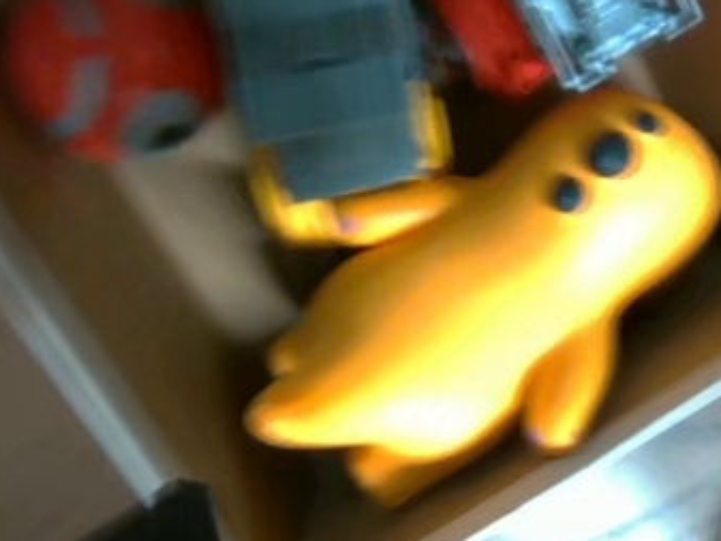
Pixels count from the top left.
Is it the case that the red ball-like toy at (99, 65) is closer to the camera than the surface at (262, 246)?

yep

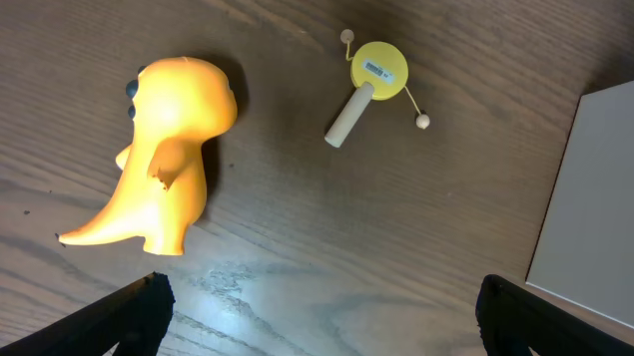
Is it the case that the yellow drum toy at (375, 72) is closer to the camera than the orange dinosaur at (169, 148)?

nope

